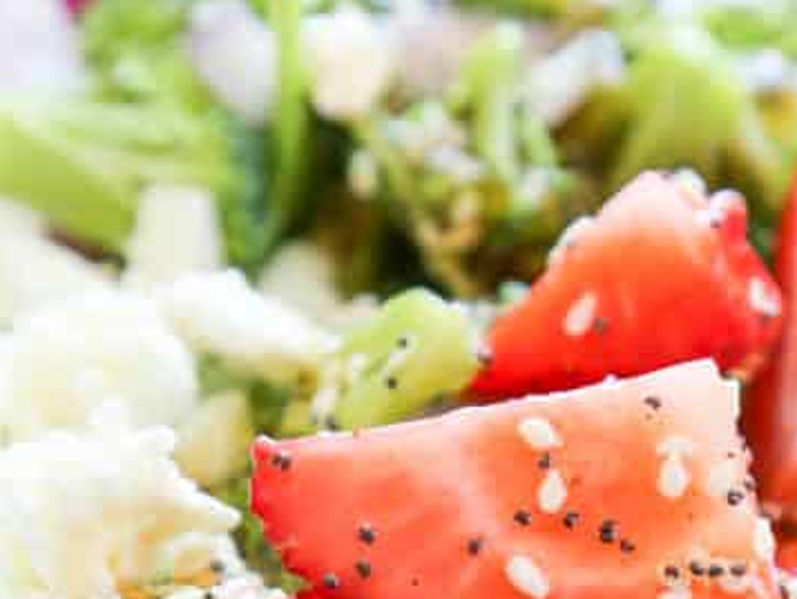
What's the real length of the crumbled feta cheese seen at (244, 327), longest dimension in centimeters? 1.3 cm
